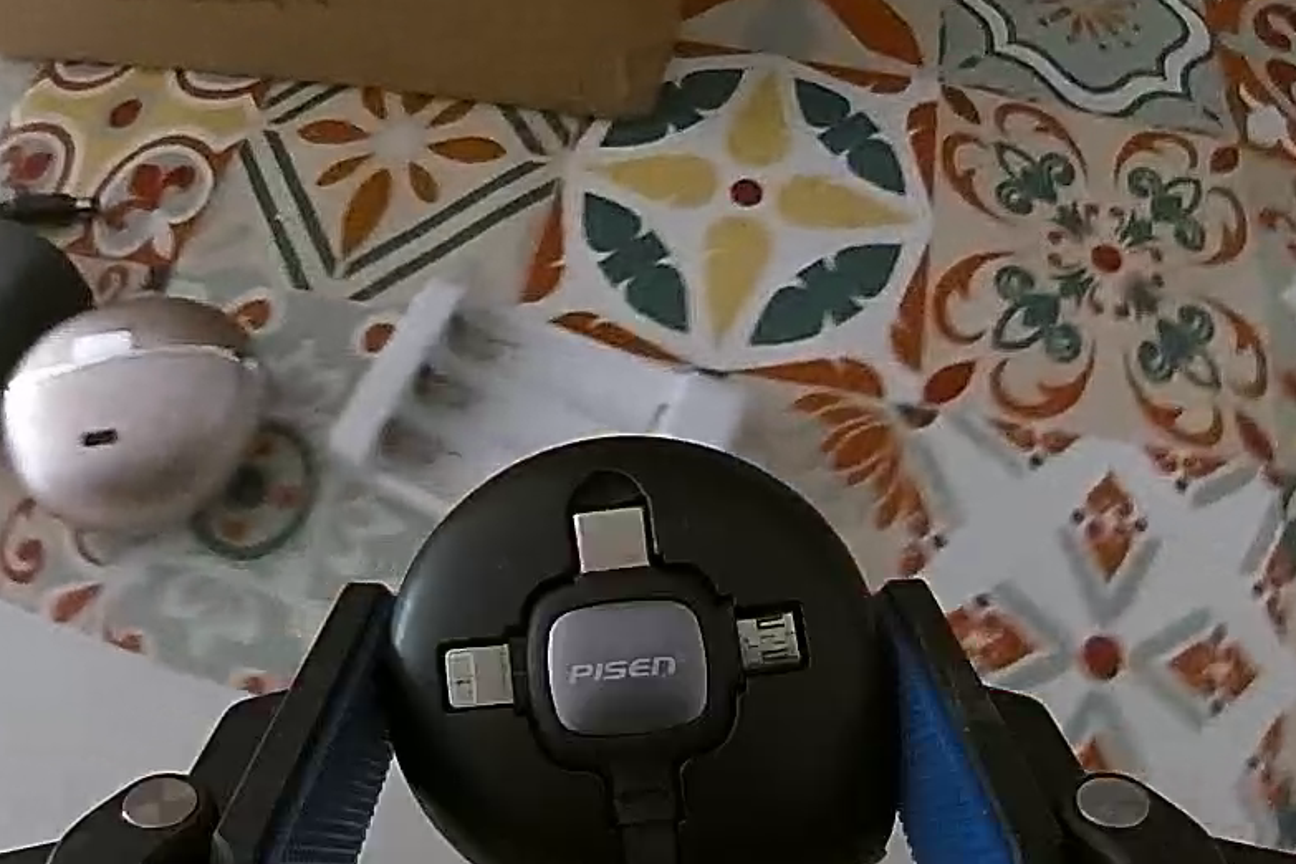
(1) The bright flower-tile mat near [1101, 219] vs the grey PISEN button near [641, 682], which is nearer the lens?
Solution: The grey PISEN button
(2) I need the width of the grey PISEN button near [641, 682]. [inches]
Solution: About 0.6 inches
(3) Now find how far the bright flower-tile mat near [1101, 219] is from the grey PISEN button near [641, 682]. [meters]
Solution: About 0.197 meters
